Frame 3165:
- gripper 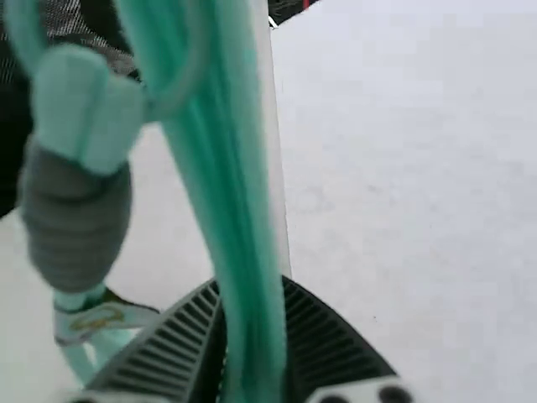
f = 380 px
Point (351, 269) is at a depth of 25.4 cm.
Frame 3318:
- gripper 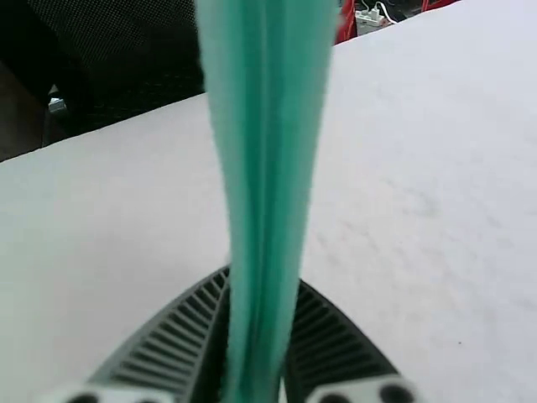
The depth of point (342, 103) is 35.3 cm.
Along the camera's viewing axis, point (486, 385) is 19.4 cm out.
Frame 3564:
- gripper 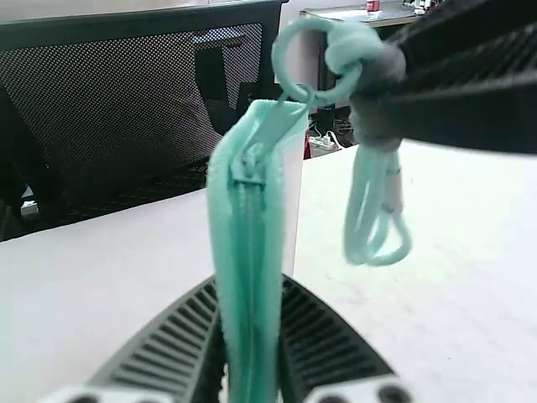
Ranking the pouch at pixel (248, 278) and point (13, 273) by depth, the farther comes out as point (13, 273).
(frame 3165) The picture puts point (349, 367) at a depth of 8.5 cm.
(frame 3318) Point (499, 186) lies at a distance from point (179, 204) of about 24.2 cm.
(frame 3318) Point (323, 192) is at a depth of 29.4 cm.
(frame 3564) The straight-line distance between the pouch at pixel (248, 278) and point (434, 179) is 41.7 cm.
